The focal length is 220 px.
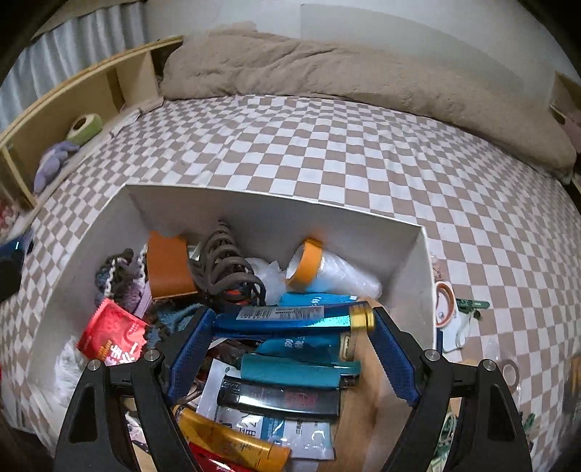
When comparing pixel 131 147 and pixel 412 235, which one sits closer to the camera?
pixel 412 235

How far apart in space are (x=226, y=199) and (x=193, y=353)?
137 mm

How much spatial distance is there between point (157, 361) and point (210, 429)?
0.252 feet

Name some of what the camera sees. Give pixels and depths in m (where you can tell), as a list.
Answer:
- wooden shelf [91,94]
- orange tape roll [305,267]: 0.178 m
- gold cap [362,317]: 0.099 m
- red packet [113,336]: 0.139 m
- box [276,214]: 0.185 m

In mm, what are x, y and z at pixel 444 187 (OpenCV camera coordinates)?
(303, -124, 360)

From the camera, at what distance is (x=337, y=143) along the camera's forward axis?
0.431 metres

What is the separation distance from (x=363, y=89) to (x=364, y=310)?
2.488 ft

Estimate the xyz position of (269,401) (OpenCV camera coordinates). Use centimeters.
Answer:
(-1.4, 9.6, 11.9)

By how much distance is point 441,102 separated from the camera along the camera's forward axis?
0.495 meters

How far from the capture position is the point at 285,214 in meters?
0.183

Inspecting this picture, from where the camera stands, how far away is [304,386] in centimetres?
12.7

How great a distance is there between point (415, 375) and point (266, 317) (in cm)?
7.4

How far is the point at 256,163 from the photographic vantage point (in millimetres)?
395

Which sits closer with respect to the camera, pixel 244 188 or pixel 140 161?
pixel 244 188

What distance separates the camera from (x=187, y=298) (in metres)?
0.171

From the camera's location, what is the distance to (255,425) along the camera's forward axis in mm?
111

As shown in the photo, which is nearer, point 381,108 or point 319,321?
point 319,321

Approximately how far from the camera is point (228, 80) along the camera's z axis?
24.42 inches
